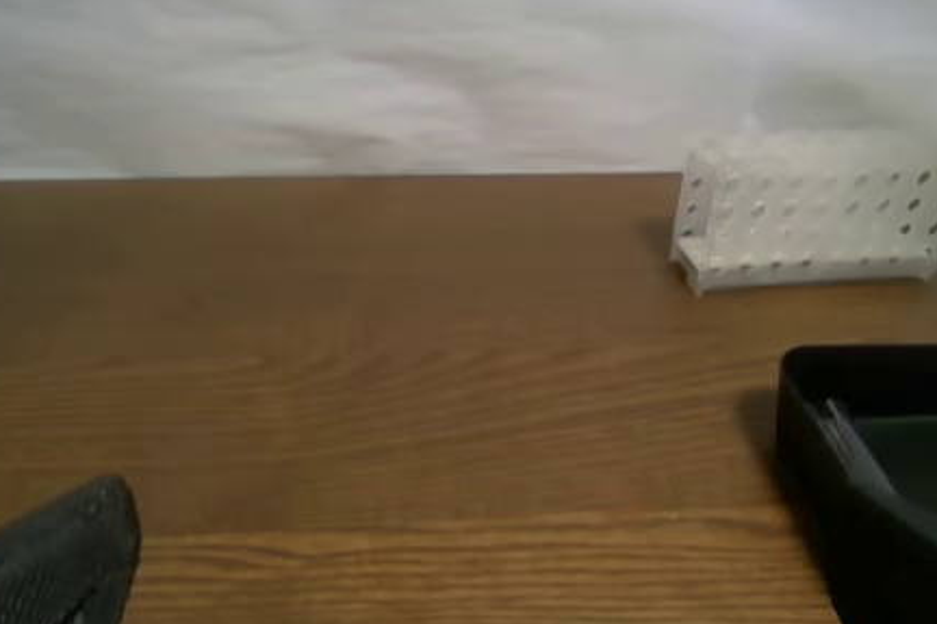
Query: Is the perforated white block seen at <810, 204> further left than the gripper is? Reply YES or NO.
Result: NO
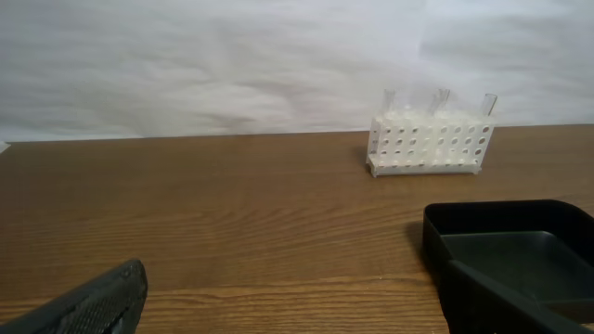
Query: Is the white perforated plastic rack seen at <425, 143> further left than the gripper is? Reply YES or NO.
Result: NO
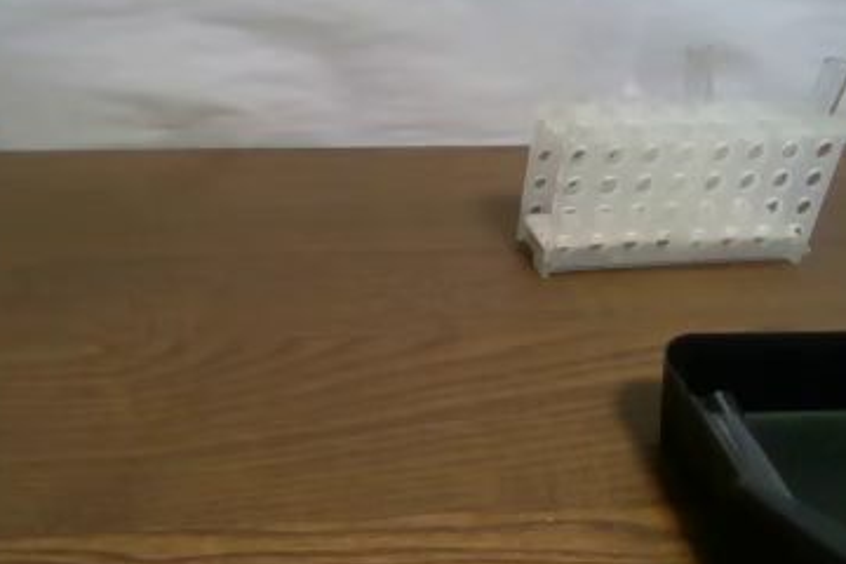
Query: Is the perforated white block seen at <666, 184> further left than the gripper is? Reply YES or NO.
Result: NO
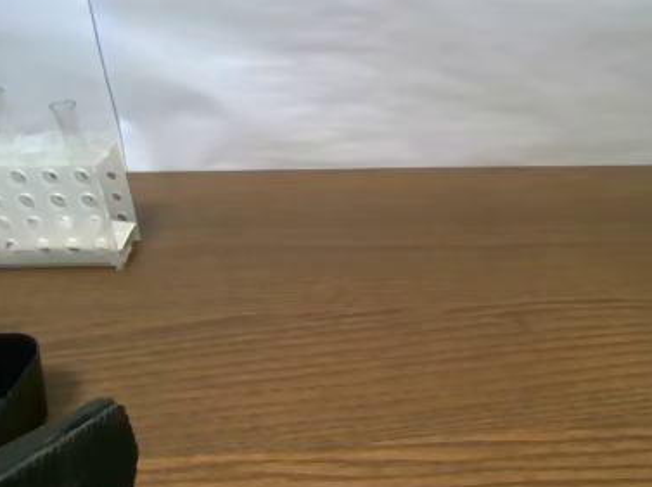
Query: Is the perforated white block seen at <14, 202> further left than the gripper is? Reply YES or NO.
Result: YES
